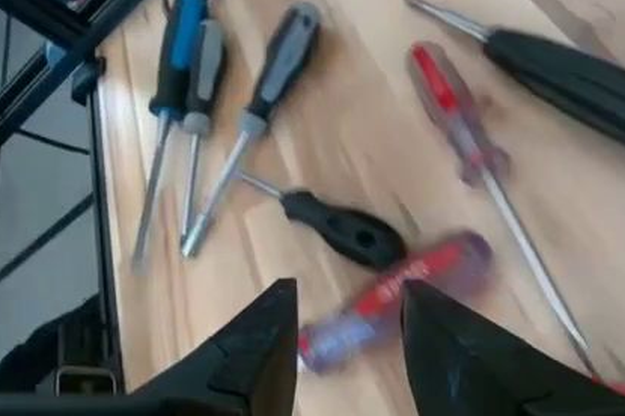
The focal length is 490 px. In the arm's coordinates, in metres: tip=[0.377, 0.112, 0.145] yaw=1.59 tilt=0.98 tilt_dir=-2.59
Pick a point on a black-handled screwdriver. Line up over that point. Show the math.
Black-handled screwdriver: at (612, 98)
Going straight down, the gripper lands at: (528, 365)
Gap right in the picture ≈ 0.060 m
Gap up in the picture ≈ 0.103 m
Picture right, in the arm's axes = (cos(yaw), sin(yaw)) = (cos(1.59), sin(1.59)) = (-0.019, 1.000)
Picture up, in the arm's axes = (-sin(yaw), cos(yaw)) = (-1.000, -0.019)
Move = gap right * picture right + gap up * picture up = 0.060 * (-0.019, 1.000) + 0.103 * (-1.000, -0.019) = (-0.104, 0.058) m
Goal = tip + move = (0.377, 0.112) + (-0.104, 0.058) = (0.273, 0.170) m
Length of the move = sqrt((-0.104)^2 + 0.058^2) = 0.119 m
Already lined up (within 0.02 m)? 0.119 >= 0.02, so no
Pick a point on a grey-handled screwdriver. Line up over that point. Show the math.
Grey-handled screwdriver: at (294, 38)
Going straight down, the gripper lands at: (528, 365)
Gap right in the picture ≈ -0.105 m
Gap up in the picture ≈ 0.224 m
Picture right, in the arm's axes = (cos(yaw), sin(yaw)) = (cos(1.59), sin(1.59)) = (-0.019, 1.000)
Picture up, in the arm's axes = (-sin(yaw), cos(yaw)) = (-1.000, -0.019)
Move = gap right * picture right + gap up * picture up = -0.105 * (-0.019, 1.000) + 0.224 * (-1.000, -0.019) = (-0.222, -0.109) m
Goal = tip + move = (0.377, 0.112) + (-0.222, -0.109) = (0.155, 0.003) m
Length of the move = sqrt((-0.222)^2 + (-0.109)^2) = 0.247 m
Already lined up (within 0.02 m)? 0.247 >= 0.02, so no
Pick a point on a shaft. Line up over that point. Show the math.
Shaft: at (163, 113)
Going straight down, the gripper lands at: (528, 365)
Gap right in the picture ≈ -0.237 m
Gap up in the picture ≈ 0.216 m
Picture right, in the arm's axes = (cos(yaw), sin(yaw)) = (cos(1.59), sin(1.59)) = (-0.019, 1.000)
Picture up, in the arm's axes = (-sin(yaw), cos(yaw)) = (-1.000, -0.019)
Move = gap right * picture right + gap up * picture up = -0.237 * (-0.019, 1.000) + 0.216 * (-1.000, -0.019) = (-0.211, -0.241) m
Goal = tip + move = (0.377, 0.112) + (-0.211, -0.241) = (0.166, -0.129) m
Length of the move = sqrt((-0.211)^2 + (-0.241)^2) = 0.320 m
Already lined up (within 0.02 m)? 0.320 >= 0.02, so no
